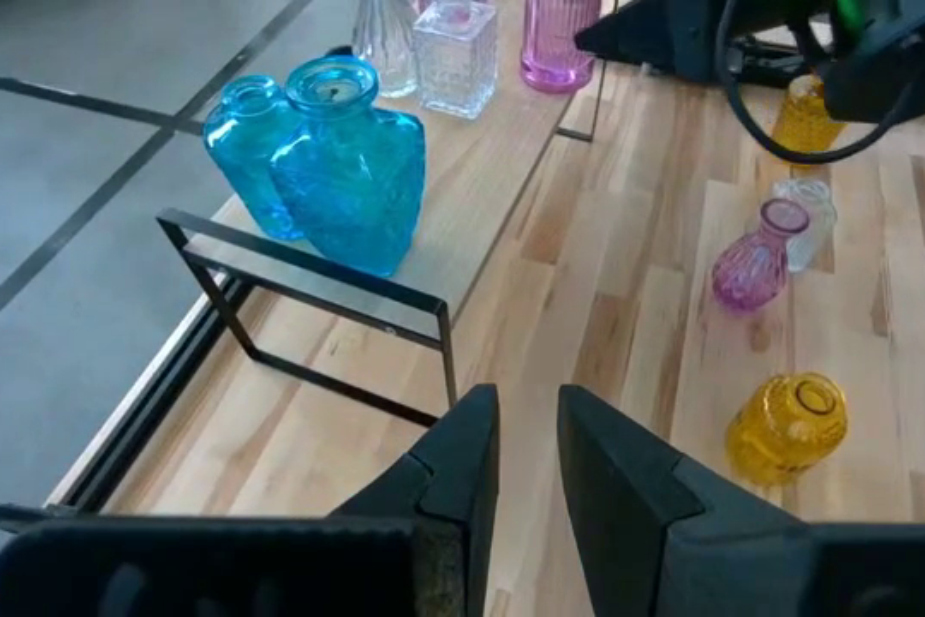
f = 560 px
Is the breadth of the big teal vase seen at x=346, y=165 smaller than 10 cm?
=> yes
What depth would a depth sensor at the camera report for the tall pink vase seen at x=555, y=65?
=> 45.5 cm
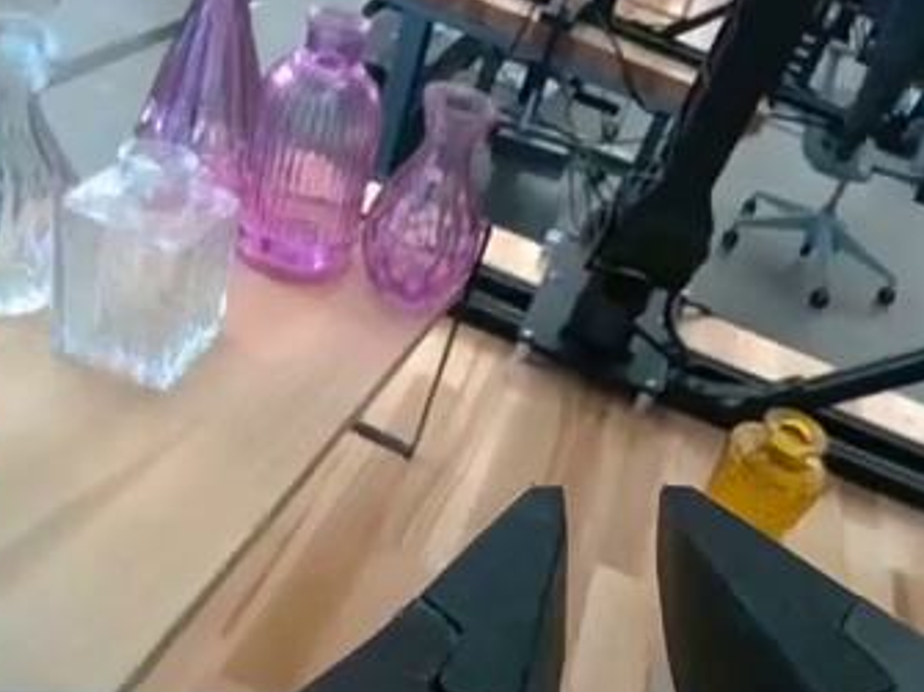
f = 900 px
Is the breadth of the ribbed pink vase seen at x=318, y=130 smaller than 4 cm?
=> no
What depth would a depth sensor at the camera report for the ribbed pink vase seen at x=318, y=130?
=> 42.0 cm
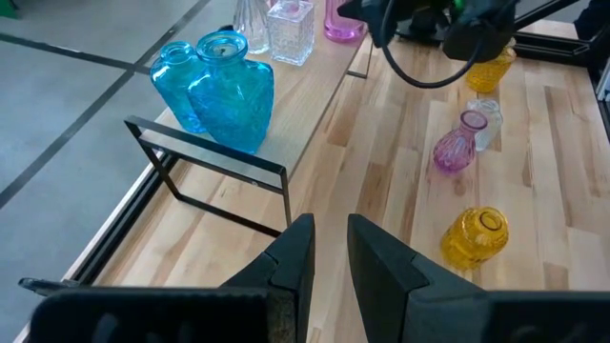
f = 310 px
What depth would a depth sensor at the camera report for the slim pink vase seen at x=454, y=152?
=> 47.6 cm
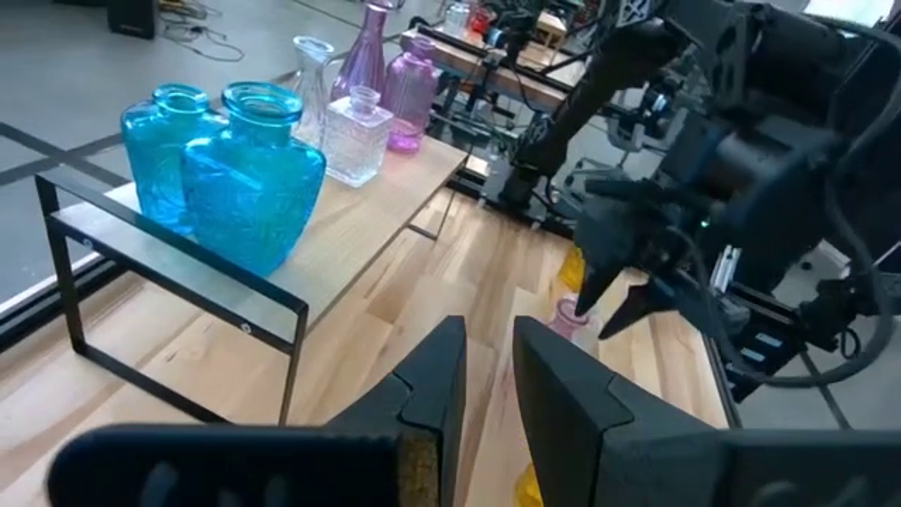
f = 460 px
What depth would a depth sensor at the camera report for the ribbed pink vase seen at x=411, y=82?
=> 51.9 cm
